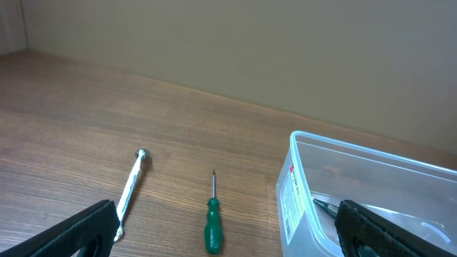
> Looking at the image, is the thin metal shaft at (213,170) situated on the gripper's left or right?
left
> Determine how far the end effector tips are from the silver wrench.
10.7 in
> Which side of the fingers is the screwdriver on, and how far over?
0.7 in left
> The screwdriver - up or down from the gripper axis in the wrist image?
down
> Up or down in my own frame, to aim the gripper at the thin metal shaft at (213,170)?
down
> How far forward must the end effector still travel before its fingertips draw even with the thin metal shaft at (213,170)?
9.0 in
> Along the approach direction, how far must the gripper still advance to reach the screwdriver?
4.5 in
